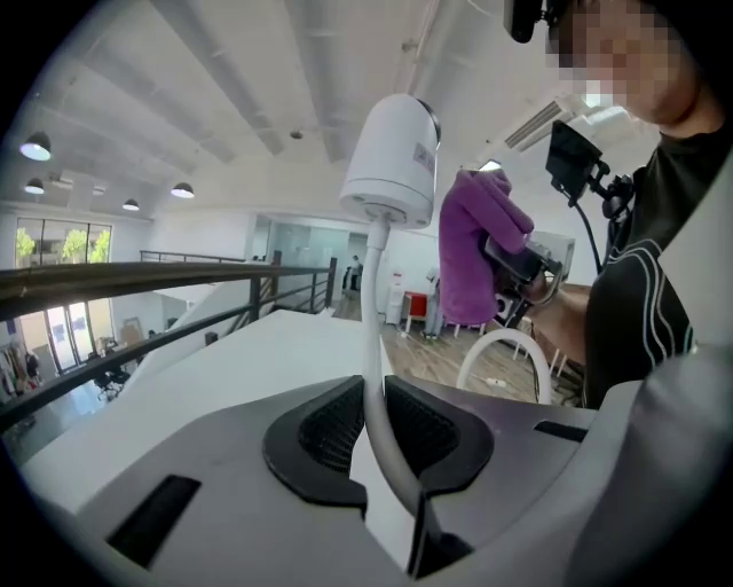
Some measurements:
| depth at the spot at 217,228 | 3.723m |
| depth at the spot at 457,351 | 2.778m |
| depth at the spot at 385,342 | 2.843m |
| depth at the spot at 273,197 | 3.689m |
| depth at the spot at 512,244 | 0.114m |
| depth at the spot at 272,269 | 1.032m |
